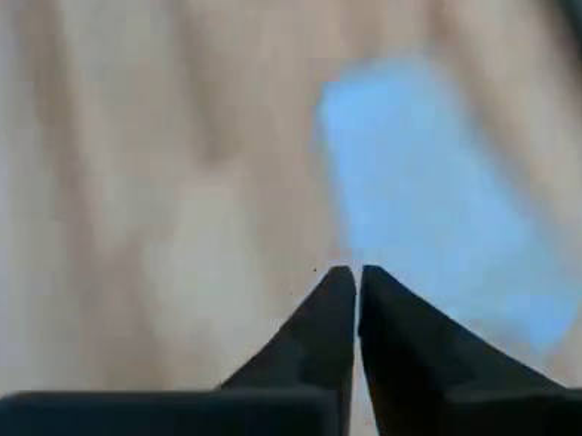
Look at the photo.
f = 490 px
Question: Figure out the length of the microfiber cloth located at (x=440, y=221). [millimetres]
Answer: 240 millimetres

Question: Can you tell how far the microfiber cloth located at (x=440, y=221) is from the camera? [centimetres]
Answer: 35.3 centimetres

